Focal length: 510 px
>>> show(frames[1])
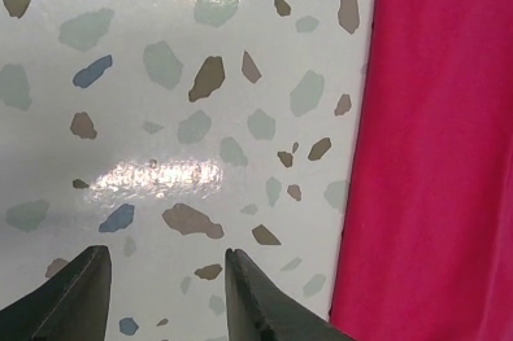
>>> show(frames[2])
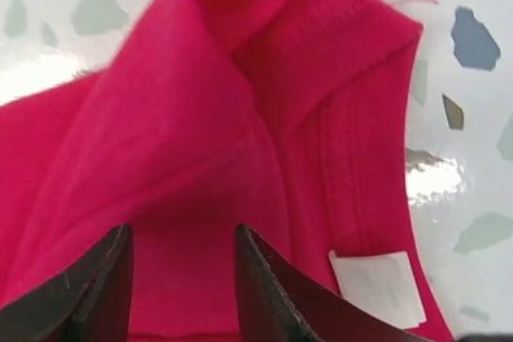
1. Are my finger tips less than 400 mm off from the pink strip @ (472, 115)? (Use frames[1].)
yes
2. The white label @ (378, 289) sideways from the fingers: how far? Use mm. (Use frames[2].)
64 mm to the right or so.
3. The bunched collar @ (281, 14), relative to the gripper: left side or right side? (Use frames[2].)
I'm going with right.
